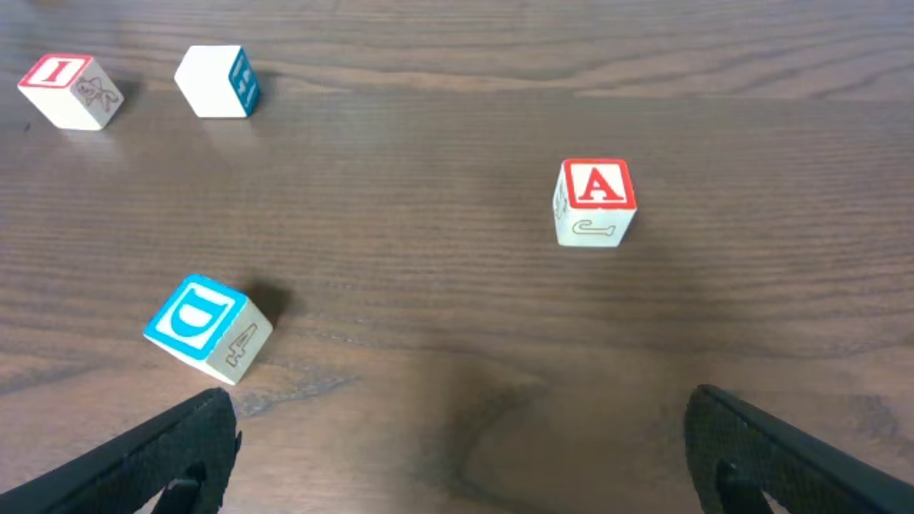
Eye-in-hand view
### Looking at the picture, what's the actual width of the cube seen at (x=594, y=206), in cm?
approx. 4 cm

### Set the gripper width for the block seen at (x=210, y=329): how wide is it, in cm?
approx. 4 cm

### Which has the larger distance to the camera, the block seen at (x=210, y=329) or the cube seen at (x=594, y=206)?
the cube

